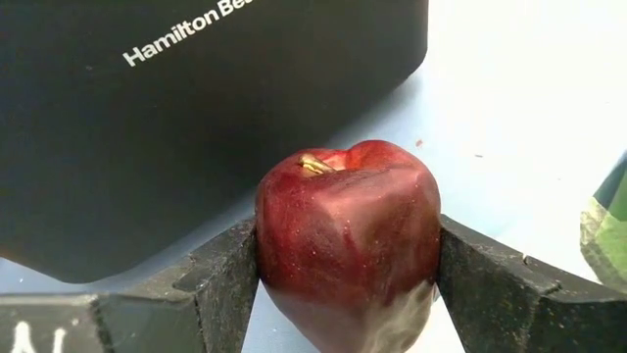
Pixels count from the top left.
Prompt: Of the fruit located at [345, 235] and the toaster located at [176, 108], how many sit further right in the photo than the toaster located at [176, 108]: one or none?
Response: One.

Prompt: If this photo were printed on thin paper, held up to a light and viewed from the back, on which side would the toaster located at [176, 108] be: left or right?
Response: Right.

